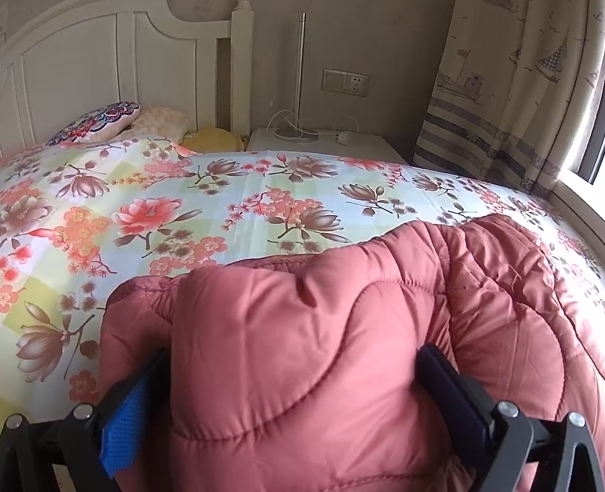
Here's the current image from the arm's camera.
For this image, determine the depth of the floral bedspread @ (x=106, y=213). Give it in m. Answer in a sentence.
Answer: From the viewpoint of this photo, the floral bedspread @ (x=106, y=213) is 0.265m away.
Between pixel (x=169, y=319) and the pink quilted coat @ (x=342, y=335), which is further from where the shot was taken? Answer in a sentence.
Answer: Out of the pink quilted coat @ (x=342, y=335) and pixel (x=169, y=319), the one further from the camera is pixel (x=169, y=319).
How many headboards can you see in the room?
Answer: There is one headboard.
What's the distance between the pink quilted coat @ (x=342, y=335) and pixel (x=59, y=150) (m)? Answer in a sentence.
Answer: The estimated distance from pixel (x=59, y=150) to the pink quilted coat @ (x=342, y=335) is 0.484m.
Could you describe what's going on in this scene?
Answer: Two dark gripper jaws are at a puffy pink quilted item lying on a bed with a flower-patterned cover. Behind it are a white headboard, a few pillows, and a light-coloured bedside surface with a cable on it. A curtain decorated with sailboats hangs beside a window on the right.
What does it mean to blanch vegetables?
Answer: Boil briefly, then cool in ice water
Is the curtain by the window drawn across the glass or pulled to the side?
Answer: Pulled to the side
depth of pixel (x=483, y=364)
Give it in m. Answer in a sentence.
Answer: Relative to the camera, pixel (x=483, y=364) sits at a depth of 0.092m.
